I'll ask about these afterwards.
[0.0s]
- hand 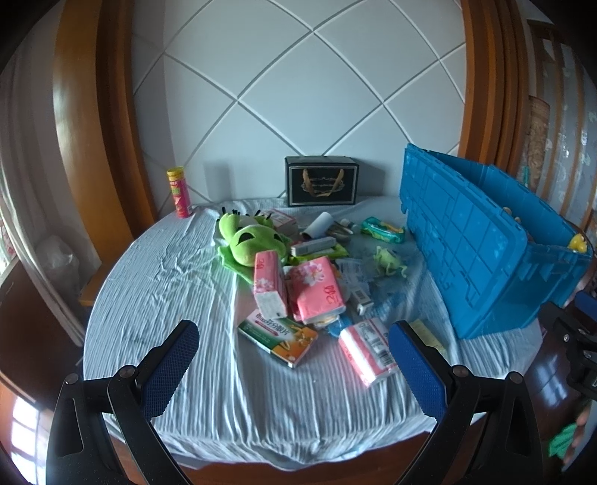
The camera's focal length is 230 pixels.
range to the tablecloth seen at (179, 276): 0.58 metres
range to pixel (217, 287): 0.55 metres
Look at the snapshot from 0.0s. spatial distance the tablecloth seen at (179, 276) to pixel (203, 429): 0.41 metres
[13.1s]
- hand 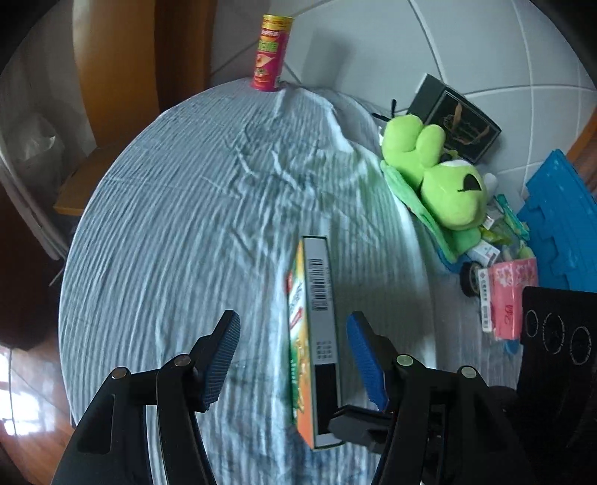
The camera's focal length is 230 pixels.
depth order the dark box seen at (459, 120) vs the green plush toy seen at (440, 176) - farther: the dark box
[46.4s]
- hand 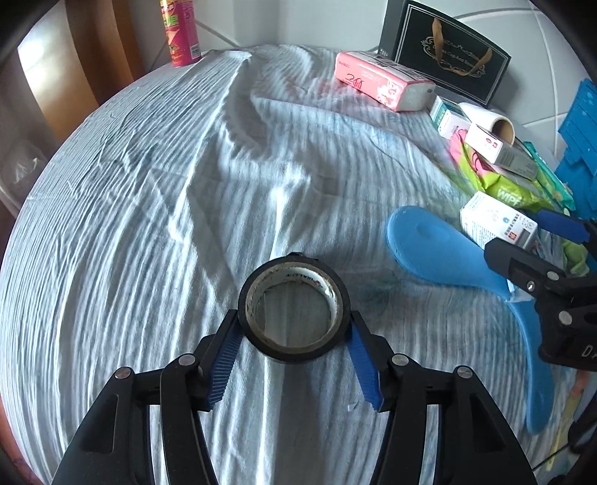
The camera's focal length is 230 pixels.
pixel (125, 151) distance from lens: 0.19 metres
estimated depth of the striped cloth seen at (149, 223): 0.15 metres
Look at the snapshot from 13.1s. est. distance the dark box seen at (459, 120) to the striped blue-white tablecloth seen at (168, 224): 0.70 metres
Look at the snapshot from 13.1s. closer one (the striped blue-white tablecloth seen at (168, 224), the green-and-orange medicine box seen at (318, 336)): the green-and-orange medicine box
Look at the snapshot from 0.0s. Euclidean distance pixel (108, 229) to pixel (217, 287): 0.73 metres
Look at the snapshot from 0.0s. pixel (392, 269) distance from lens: 0.56 metres
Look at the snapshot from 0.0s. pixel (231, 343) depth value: 0.42 metres
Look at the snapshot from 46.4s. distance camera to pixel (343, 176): 0.17 metres
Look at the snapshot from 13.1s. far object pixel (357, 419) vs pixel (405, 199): pixel (405, 199)
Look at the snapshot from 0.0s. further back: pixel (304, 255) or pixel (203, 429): pixel (304, 255)
